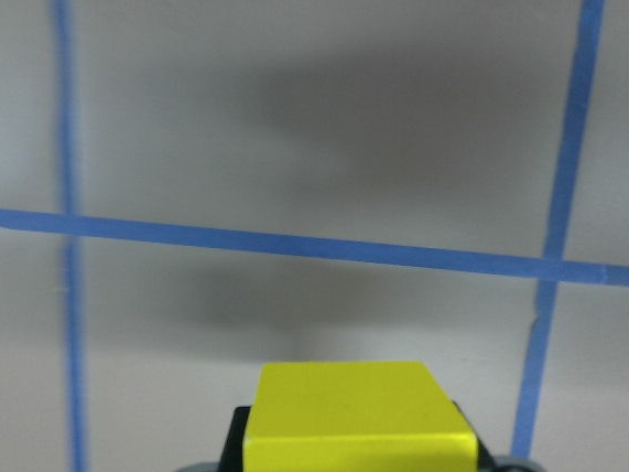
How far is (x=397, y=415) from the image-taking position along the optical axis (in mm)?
128

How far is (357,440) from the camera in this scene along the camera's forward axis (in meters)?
0.116

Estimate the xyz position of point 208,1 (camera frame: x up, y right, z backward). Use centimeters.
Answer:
(10.9, -4.9, -23.9)

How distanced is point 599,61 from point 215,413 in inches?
10.05

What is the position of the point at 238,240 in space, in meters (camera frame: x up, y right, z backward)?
(-0.003, -0.038, -0.255)

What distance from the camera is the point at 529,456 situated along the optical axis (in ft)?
0.874

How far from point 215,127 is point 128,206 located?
6.0cm

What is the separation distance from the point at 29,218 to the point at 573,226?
0.894ft

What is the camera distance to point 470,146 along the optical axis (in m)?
0.243

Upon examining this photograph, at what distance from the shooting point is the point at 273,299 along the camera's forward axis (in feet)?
0.850

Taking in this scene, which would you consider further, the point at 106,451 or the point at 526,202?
the point at 106,451

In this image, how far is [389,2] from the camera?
0.237m

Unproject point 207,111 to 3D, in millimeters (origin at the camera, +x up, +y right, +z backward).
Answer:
(60, -52, -247)

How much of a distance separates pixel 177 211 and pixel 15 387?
0.138 metres

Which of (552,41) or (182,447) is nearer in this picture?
(552,41)

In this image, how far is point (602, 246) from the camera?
247mm

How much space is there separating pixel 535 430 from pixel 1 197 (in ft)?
0.987

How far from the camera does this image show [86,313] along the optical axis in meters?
0.267

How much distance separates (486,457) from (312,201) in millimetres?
152

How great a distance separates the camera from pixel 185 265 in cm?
25.9

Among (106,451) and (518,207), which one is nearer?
(518,207)
